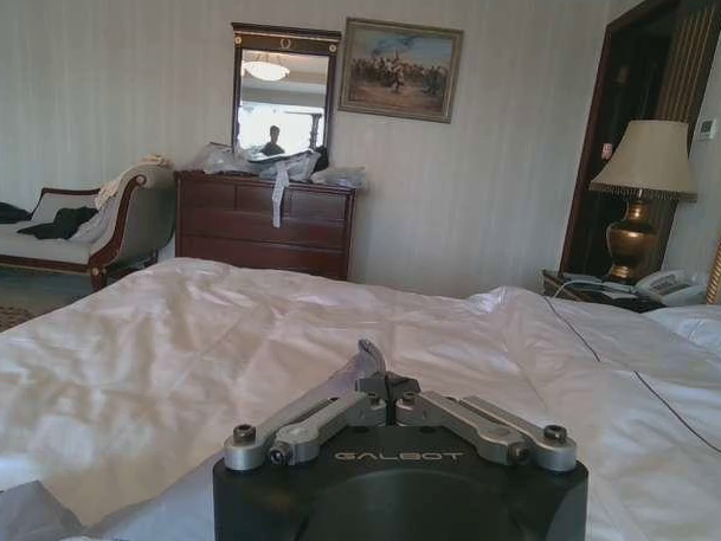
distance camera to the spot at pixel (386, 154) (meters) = 3.42
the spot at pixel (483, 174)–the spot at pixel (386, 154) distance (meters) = 0.73
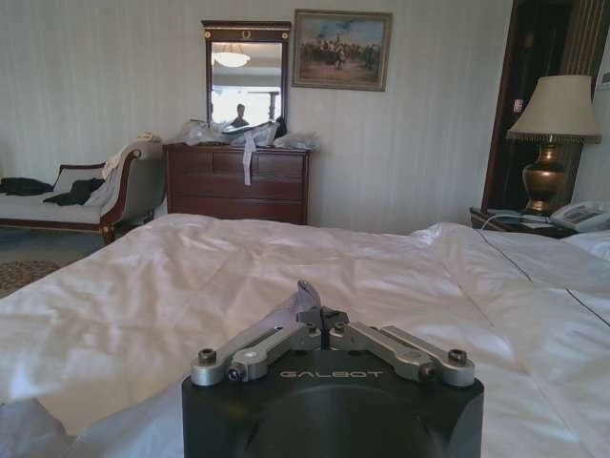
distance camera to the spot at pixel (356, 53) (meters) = 3.18
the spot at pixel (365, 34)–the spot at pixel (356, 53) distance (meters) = 0.16
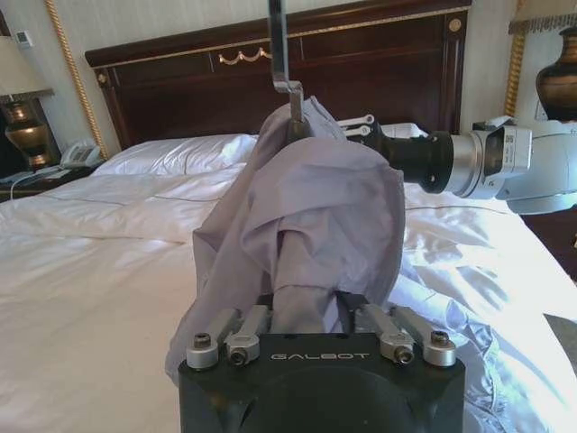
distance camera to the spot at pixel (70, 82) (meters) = 2.17
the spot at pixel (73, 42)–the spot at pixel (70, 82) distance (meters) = 0.24
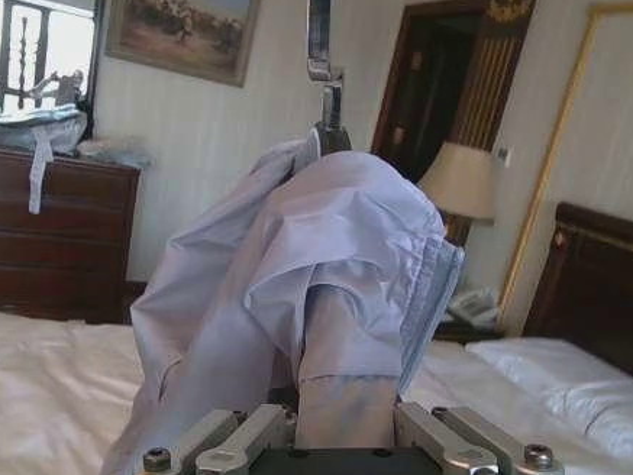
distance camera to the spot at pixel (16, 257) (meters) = 2.83
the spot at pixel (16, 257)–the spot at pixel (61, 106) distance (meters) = 0.84
